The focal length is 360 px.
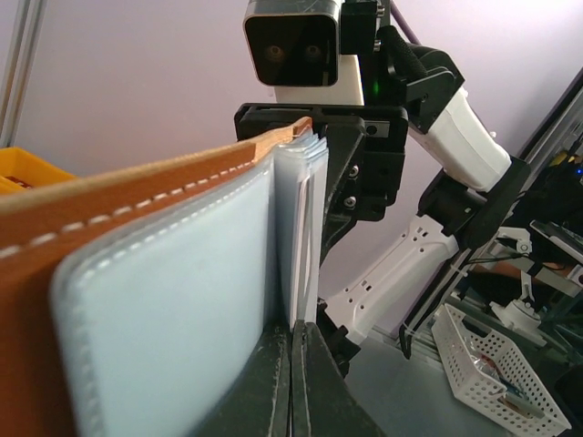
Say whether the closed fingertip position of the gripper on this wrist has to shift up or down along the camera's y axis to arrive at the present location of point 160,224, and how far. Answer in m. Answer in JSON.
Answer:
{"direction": "up", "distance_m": 0.032}

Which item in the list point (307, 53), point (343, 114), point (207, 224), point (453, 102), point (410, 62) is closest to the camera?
point (207, 224)

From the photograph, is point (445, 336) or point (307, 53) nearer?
point (307, 53)

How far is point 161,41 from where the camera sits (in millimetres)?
699

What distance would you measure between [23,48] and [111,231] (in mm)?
908

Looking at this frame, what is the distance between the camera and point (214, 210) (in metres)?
0.069

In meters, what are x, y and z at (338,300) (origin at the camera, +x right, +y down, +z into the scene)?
(0.068, 0.117, 0.490)

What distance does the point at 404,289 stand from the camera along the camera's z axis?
0.475m

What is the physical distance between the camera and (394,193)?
22.0cm

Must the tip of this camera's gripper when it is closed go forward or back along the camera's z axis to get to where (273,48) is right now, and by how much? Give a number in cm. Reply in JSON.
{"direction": "forward", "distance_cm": 6.9}

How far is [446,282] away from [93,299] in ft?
2.706

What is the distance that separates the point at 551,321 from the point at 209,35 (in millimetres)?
1388

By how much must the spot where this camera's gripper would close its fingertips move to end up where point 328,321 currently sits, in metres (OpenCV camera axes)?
(0.053, 0.109, 0.386)

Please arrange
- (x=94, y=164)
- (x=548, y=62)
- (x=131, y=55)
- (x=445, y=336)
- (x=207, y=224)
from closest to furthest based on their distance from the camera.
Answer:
(x=207, y=224) → (x=548, y=62) → (x=131, y=55) → (x=94, y=164) → (x=445, y=336)

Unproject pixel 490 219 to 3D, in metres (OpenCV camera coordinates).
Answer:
(0.252, 0.005, 0.441)

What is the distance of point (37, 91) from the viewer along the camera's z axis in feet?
2.477

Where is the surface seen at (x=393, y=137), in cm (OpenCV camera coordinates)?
(6.0, -4.4, 20.2)

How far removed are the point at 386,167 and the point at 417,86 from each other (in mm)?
96

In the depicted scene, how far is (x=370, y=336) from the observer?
31.17 inches

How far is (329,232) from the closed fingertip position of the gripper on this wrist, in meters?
0.104

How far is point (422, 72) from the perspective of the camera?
10.60 inches

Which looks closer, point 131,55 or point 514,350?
point 131,55

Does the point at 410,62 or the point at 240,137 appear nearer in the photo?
the point at 240,137

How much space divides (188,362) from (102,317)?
0.022 meters

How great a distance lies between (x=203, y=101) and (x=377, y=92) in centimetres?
51.8

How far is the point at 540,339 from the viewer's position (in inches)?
47.99

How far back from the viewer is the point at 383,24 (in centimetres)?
25.3
